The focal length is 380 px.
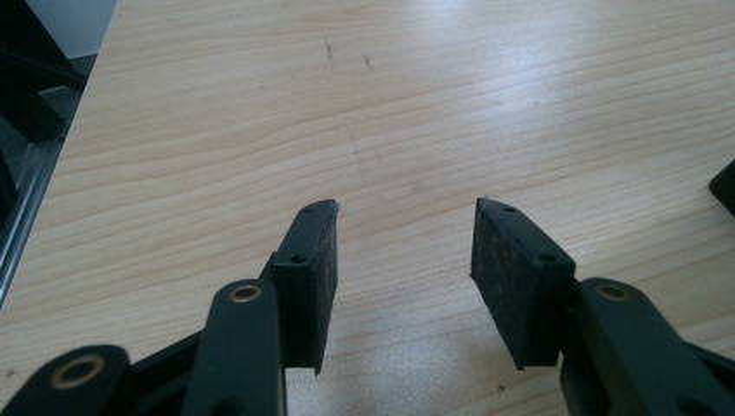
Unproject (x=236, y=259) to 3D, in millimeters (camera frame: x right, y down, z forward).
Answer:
(-52, 20, 149)

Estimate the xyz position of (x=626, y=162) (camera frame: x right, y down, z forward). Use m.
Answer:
(0.113, -0.020, 0.163)

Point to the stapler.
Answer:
[725,186]

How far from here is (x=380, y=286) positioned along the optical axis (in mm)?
137

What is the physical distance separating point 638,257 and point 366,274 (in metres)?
0.100

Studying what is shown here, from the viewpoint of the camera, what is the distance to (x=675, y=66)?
7.88 inches

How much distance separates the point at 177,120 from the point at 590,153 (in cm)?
20.9

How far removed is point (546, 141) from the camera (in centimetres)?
17.4

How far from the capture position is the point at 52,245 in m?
0.160

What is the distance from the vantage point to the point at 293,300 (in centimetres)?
7.5

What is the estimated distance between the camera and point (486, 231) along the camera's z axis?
0.312 ft

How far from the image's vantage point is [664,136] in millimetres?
171

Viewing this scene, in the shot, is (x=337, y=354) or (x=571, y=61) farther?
(x=571, y=61)

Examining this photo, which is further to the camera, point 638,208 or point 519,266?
point 638,208

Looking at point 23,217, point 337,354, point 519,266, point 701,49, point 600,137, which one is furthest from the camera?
point 23,217

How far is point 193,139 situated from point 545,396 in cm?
19.0

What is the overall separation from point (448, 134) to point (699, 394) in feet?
0.484

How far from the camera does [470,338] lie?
12.4cm
